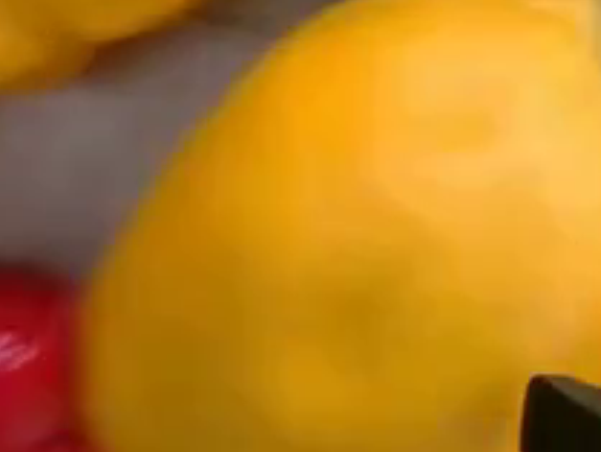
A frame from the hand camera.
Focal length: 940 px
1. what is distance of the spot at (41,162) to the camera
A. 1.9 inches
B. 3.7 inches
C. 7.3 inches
C.
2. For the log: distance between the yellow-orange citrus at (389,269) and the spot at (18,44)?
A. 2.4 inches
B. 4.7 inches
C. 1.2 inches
A.
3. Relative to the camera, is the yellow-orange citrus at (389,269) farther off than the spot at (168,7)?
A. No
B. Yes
A.
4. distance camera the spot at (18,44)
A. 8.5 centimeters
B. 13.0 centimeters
B.
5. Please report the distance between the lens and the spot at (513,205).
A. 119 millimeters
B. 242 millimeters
A.
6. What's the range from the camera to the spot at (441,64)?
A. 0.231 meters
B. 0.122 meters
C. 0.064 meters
B.
